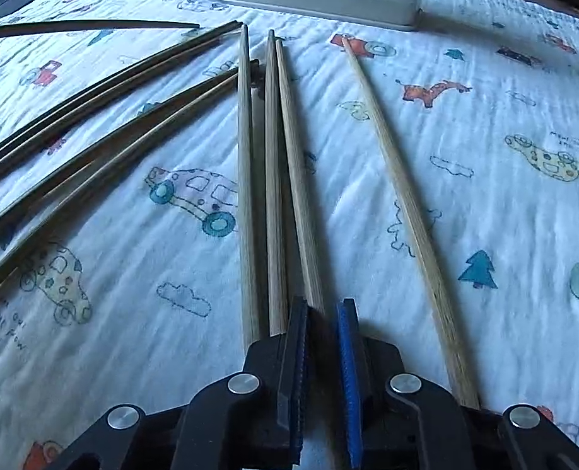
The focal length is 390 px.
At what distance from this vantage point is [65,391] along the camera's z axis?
0.368 feet

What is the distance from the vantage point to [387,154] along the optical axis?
171mm

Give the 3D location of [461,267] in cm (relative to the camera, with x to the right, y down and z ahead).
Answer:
(6.6, 1.3, 14.0)

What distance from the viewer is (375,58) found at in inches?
9.02

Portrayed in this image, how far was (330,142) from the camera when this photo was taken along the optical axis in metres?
0.180

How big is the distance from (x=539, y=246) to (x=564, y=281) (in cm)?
2.0

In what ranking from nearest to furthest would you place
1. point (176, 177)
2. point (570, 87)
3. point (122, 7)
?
point (176, 177) < point (570, 87) < point (122, 7)

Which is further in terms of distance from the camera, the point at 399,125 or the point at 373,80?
the point at 373,80

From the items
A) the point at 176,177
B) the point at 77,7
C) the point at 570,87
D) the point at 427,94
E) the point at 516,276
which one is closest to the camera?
the point at 516,276

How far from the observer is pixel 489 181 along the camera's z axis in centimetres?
16.5

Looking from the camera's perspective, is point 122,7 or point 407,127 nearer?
point 407,127

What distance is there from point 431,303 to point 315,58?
169mm

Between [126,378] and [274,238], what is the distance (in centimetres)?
7.4

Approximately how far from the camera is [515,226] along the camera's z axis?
5.90 inches

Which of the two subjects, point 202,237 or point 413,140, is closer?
point 202,237

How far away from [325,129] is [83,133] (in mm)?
134

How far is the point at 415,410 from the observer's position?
67mm

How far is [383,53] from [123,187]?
184 mm

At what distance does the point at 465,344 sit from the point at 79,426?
13.5 centimetres

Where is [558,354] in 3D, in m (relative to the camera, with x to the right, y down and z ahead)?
(0.100, 0.047, 0.116)

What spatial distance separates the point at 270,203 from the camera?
6.07 inches

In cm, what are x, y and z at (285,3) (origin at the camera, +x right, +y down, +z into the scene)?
(-0.6, -18.8, 27.6)

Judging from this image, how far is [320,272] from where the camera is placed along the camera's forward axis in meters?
0.140
